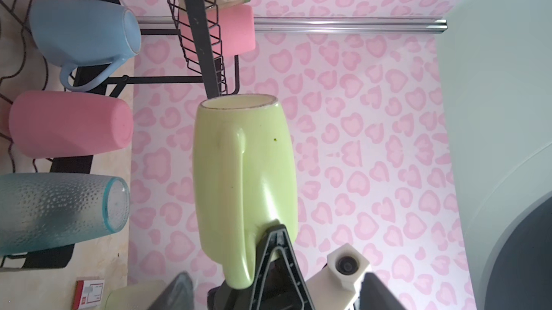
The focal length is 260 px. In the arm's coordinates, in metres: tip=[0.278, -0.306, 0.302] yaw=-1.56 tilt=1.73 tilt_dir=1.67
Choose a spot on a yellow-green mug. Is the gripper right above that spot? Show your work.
Yellow-green mug: pixel (242, 170)
Going straight down, the gripper lands: left of the image
Offset right in the image ≈ -0.072 m, ignoring height (the point only appears right of the landing spot because of the viewpoint)
Offset up in the image ≈ -0.009 m
Image right, in the arm's axes = (cos(yaw), sin(yaw)) = (cos(-1.56), sin(-1.56)) = (0.011, -1.000)
Image up, in the arm's axes = (-sin(yaw), cos(yaw)) = (1.000, 0.011)
Move = offset right · image right + offset up · image up = -0.072 · (0.011, -1.000) + (-0.009) · (1.000, 0.011) = (-0.010, 0.072) m
Target = tip + move = (0.278, -0.306) + (-0.010, 0.072) = (0.268, -0.234) m
Distance to move = √((-0.010)² + 0.072²) = 0.073 m
Lined up (within 0.02 m)? 0.073 ≥ 0.02, so no
